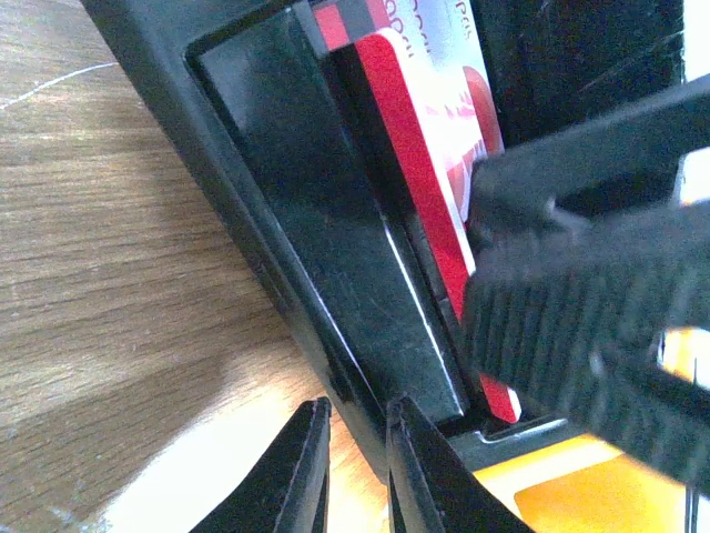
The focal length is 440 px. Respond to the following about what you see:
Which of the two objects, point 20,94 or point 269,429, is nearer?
point 20,94

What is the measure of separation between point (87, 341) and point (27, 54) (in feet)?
0.167

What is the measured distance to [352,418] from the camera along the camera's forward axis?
3.66 inches

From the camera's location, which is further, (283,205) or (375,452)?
(375,452)

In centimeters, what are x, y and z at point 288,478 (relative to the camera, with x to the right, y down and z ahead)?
(-0.9, 3.0, 6.3)

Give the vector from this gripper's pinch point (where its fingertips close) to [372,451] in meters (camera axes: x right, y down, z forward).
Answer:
(0.003, 0.006, 0.003)

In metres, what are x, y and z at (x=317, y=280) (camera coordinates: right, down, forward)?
(-0.006, 0.002, 0.078)

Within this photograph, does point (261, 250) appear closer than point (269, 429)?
Yes

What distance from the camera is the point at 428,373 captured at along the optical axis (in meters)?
0.090

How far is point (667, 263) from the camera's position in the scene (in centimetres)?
3.9

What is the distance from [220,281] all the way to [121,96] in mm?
43

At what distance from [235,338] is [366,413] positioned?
3.7 cm

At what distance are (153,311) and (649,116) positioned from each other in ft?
0.323

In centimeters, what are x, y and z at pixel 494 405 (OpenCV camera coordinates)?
(3.0, 2.9, 9.4)

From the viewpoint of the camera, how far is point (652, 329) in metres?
0.041

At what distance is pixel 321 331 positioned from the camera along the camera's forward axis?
0.081m

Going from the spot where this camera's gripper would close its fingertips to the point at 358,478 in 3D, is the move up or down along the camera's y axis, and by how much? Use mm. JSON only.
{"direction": "down", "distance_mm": 33}

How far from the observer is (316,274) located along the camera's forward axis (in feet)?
0.254

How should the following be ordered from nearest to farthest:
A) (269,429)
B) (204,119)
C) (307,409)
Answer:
(204,119) → (307,409) → (269,429)

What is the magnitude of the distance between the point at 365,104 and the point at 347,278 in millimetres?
29

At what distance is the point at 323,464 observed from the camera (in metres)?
0.086

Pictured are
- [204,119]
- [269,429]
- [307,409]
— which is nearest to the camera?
[204,119]

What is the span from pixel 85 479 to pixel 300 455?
1.74 inches

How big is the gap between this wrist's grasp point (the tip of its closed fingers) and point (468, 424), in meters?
0.025

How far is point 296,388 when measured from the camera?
121 mm

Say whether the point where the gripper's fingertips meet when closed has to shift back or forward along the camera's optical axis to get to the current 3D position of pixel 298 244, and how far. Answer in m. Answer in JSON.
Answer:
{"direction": "back", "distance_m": 0.021}

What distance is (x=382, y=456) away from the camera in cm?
9.7
